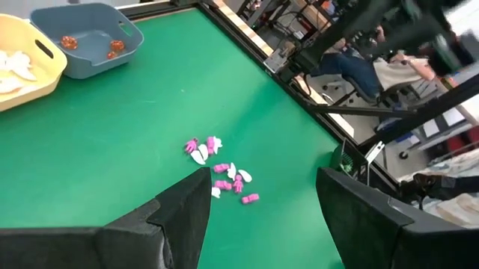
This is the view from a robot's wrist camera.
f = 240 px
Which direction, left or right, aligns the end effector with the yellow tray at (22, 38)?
Left.

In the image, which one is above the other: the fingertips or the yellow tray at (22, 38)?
The yellow tray at (22, 38).

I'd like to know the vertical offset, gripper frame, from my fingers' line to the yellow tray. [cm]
Up: 7 cm.

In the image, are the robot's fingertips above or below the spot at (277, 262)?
Above.

